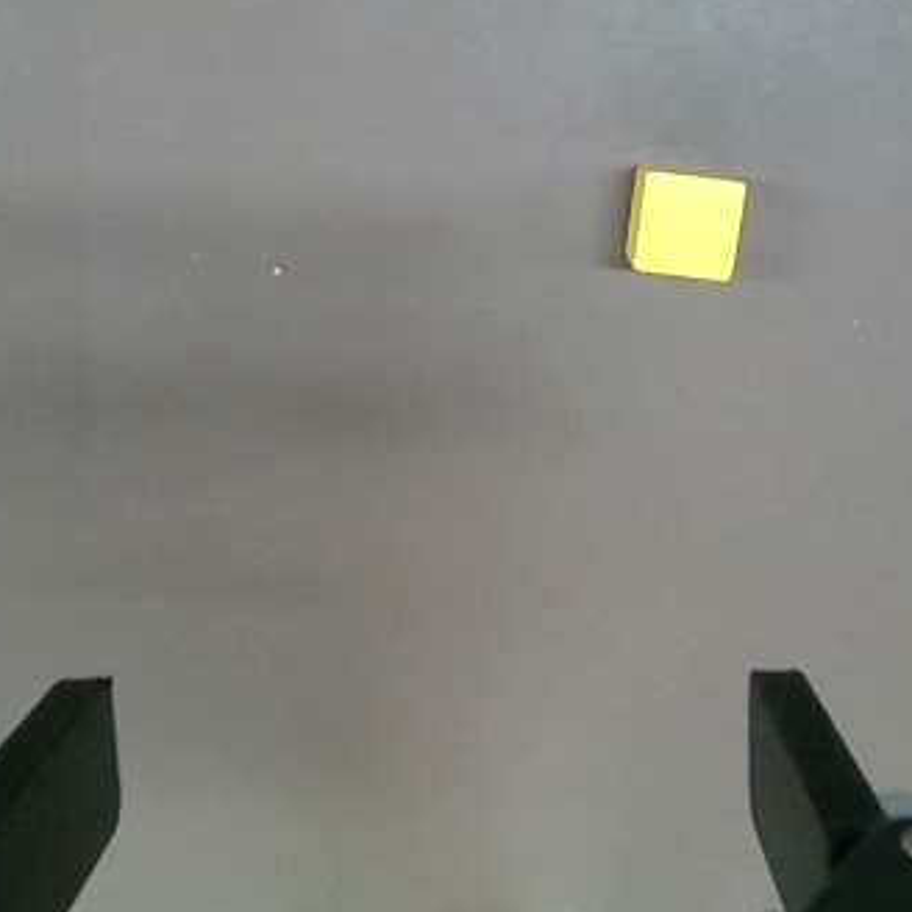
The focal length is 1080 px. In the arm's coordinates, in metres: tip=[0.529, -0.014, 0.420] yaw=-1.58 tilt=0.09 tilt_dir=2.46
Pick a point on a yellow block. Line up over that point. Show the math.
Yellow block: at (685, 221)
Going straight down, the gripper lands at: (518, 269)
Offset right in the image: about 0.084 m
Offset up in the image: about 0.031 m
Image right, in the arm's axes = (cos(yaw), sin(yaw)) = (cos(-1.58), sin(-1.58)) = (-0.009, -1.000)
Image up, in the arm's axes = (-sin(yaw), cos(yaw)) = (1.000, -0.009)
Move = offset right * image right + offset up * image up = 0.084 * (-0.009, -1.000) + 0.031 * (1.000, -0.009) = (0.030, -0.084) m
Target = tip + move = (0.529, -0.014) + (0.030, -0.084) = (0.559, -0.098) m
Distance to move = sqrt(0.030^2 + (-0.084)^2) = 0.089 m
Lined up before the move (within 0.02 m)? 0.089 >= 0.02, so no
